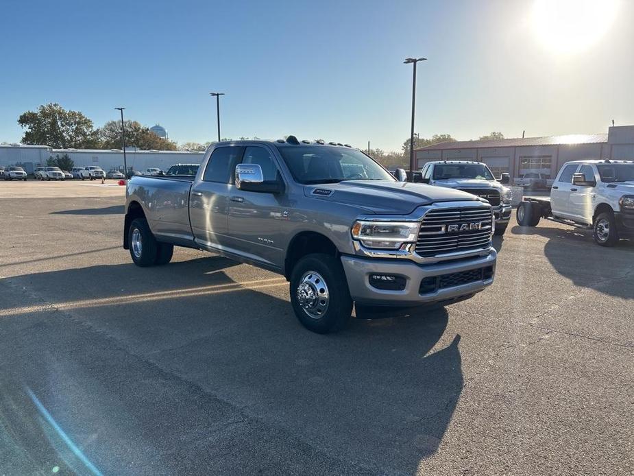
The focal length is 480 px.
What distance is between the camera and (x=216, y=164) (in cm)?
685

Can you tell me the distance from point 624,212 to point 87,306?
10.5 meters

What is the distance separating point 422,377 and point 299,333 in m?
1.49

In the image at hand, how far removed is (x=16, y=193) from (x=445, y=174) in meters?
28.2

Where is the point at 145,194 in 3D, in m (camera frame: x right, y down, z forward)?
(-2.87, -0.73, 8.12)

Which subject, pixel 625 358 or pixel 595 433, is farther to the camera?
pixel 625 358

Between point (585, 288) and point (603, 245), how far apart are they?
4.73 meters

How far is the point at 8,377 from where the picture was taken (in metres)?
4.03

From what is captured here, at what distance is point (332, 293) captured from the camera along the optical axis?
4.74m

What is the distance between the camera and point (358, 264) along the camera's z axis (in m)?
4.49

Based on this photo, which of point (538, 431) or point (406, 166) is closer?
point (538, 431)

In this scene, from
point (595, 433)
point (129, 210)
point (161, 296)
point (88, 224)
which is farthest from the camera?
point (88, 224)

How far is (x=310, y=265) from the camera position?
16.3 feet

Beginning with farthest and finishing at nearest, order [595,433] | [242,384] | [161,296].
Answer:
[161,296] → [242,384] → [595,433]

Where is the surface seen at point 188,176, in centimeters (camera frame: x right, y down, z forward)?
(-219, -105, 827)

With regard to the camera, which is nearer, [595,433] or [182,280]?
[595,433]

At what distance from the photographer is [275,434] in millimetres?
3189

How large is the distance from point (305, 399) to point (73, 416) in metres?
1.65

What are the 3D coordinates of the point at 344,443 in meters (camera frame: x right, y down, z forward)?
(0.17, 1.31, 3.09)

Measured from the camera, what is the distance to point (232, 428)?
3266 mm

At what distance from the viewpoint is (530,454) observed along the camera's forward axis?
9.78 feet

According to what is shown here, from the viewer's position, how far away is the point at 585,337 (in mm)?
5023

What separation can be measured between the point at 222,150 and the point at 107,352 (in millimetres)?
3298
